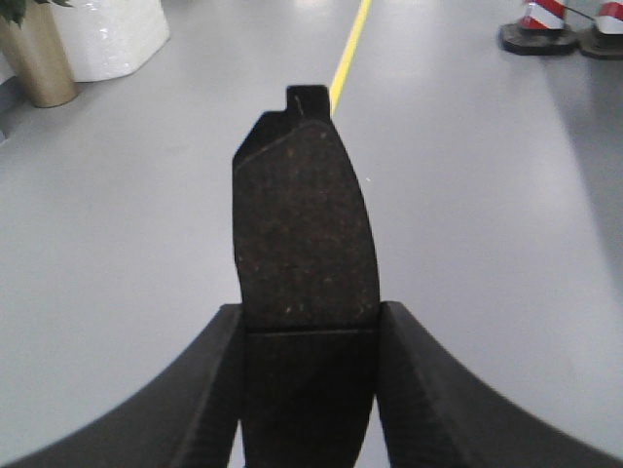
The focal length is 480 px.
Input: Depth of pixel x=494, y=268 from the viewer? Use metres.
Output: 1.453m.
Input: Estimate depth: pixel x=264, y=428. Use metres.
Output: 0.133m.
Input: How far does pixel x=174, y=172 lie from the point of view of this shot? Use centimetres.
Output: 195.9cm.
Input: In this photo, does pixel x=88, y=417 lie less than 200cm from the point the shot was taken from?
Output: Yep.
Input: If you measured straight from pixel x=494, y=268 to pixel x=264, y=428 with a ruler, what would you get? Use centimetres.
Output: 143.7cm.
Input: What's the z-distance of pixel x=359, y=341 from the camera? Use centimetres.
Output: 12.5cm.
